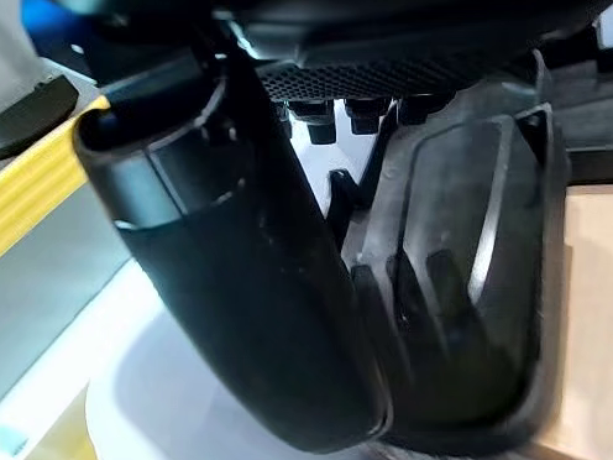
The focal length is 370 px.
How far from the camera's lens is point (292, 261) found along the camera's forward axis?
6.1 centimetres

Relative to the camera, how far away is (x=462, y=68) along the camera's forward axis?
5.9cm

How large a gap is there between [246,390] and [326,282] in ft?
0.082

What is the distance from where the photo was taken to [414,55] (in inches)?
2.14

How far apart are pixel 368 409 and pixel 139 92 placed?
0.070m

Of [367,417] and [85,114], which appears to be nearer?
[85,114]

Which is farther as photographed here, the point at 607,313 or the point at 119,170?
the point at 607,313

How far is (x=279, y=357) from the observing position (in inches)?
2.59

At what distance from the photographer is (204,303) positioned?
0.061 m

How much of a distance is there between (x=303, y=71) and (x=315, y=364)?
0.172 feet

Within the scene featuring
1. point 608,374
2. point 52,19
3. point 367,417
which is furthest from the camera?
point 608,374

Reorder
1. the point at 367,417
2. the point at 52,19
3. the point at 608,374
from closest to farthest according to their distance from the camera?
the point at 52,19, the point at 367,417, the point at 608,374

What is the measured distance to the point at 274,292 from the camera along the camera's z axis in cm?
6.1

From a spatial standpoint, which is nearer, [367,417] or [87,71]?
[87,71]

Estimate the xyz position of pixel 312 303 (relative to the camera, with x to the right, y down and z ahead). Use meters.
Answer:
(0.001, 0.013, 0.065)

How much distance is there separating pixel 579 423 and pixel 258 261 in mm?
165

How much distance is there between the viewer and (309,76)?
0.221 ft

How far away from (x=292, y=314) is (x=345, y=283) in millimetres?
13

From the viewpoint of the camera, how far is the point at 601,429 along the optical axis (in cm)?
14.1

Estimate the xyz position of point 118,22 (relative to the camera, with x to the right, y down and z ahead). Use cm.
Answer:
(-2.4, -2.7, 4.9)

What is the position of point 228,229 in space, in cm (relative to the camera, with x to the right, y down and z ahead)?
(-1.2, 0.0, 5.6)

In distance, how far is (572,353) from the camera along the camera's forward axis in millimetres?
162

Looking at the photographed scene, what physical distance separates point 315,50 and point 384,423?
76 mm
